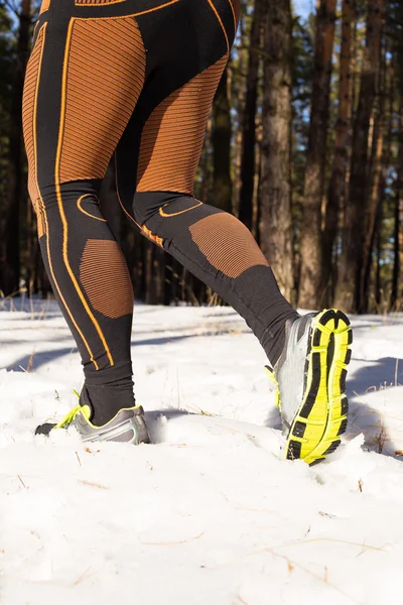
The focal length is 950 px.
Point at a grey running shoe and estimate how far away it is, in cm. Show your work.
Location: (313, 383)
Endpoints: (307, 462), (319, 313)
Size in the image = √((319 − 307)² + (462 − 313)²) = 149 px
True size ≈ 25.5 cm
Distance from the camera = focal length × true size / size in the image = 950 × 25.5 / 149 = 162.6 cm
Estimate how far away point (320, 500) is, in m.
1.534
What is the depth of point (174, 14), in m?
1.730
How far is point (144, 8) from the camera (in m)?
1.706
